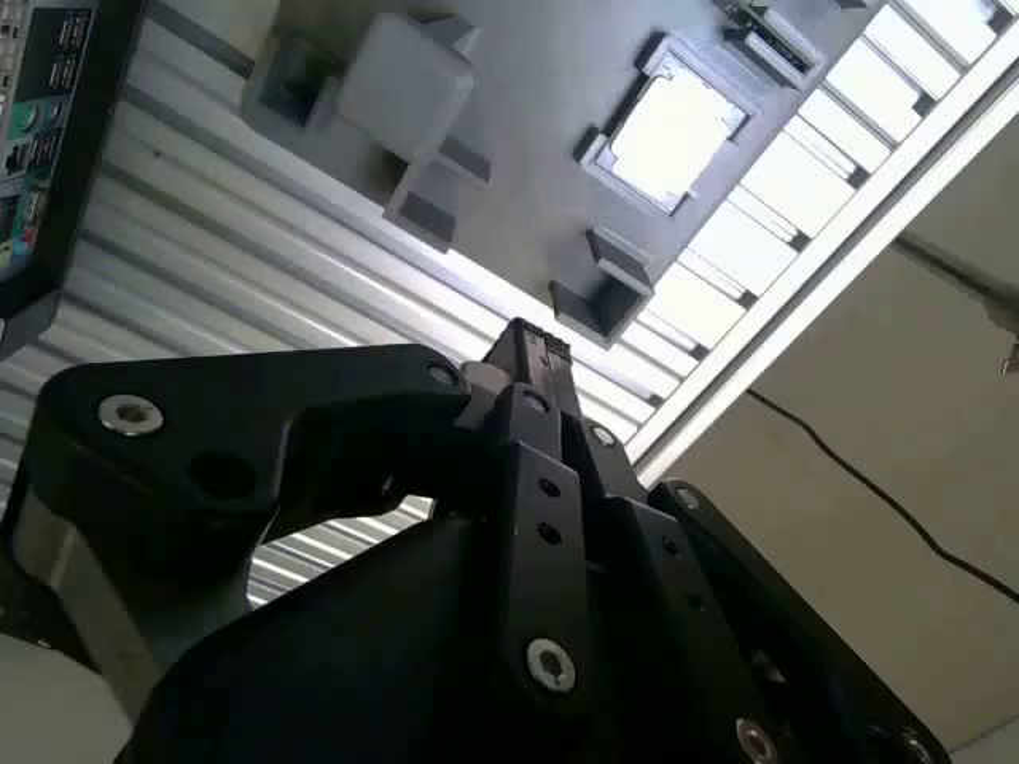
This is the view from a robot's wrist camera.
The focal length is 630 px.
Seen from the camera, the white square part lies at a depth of 0.279 m.
